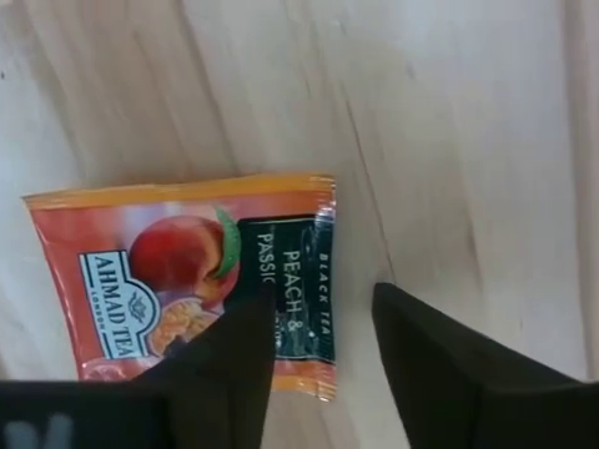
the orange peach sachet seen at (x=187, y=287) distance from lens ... 9.9 cm
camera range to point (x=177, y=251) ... 9.7 cm
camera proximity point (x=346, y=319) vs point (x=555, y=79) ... point (x=555, y=79)
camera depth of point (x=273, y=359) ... 9.9 cm
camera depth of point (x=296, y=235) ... 10.0 cm
